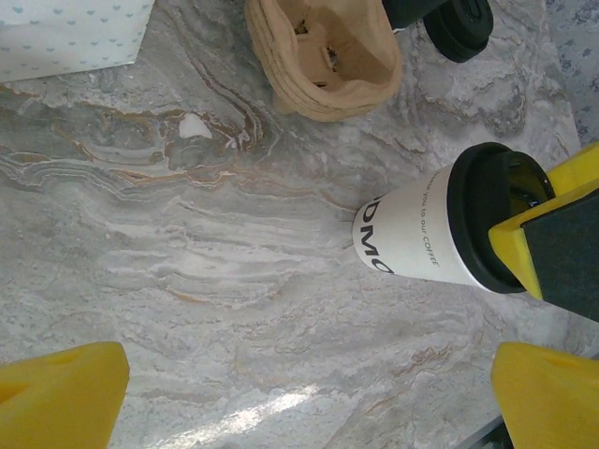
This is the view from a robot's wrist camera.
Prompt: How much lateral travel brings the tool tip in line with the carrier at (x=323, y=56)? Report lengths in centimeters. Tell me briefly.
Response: About 1.1 centimetres to the right.

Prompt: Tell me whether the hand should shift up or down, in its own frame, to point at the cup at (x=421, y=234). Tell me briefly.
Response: It's down in the gripper's frame.

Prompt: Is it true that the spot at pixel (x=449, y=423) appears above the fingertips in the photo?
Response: Nope.

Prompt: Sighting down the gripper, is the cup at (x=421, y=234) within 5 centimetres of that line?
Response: nope

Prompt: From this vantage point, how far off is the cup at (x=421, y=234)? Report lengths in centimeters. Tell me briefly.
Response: 22.5 centimetres, roughly.

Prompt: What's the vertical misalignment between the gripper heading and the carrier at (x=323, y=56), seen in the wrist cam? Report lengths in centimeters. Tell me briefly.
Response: Go 6.7 centimetres up.

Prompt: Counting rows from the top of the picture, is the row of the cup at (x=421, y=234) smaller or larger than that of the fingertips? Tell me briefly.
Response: The row number is smaller for the cup at (x=421, y=234).

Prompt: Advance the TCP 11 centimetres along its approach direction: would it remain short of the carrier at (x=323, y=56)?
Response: yep

